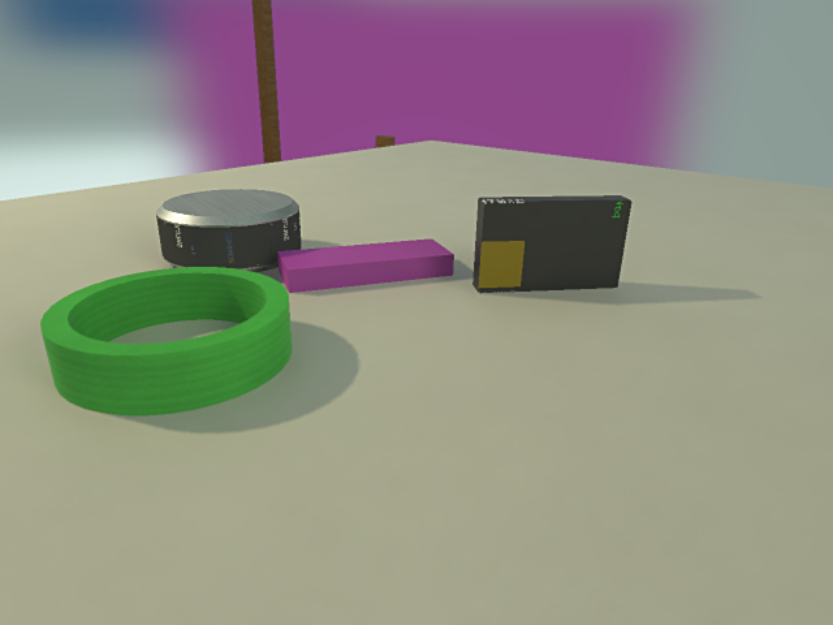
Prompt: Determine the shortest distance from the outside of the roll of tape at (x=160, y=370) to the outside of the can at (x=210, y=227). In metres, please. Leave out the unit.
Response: 0.051

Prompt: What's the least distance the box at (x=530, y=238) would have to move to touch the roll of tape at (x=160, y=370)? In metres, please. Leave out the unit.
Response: 0.110

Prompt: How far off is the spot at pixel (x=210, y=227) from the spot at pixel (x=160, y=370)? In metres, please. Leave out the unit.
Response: 0.146

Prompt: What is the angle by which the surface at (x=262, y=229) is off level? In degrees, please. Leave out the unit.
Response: 89

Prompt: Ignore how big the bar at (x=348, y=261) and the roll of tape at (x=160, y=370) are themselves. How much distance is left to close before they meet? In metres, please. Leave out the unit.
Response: 0.035

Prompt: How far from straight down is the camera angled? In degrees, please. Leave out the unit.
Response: 67

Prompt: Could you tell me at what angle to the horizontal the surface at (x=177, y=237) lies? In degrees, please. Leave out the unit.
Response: 90

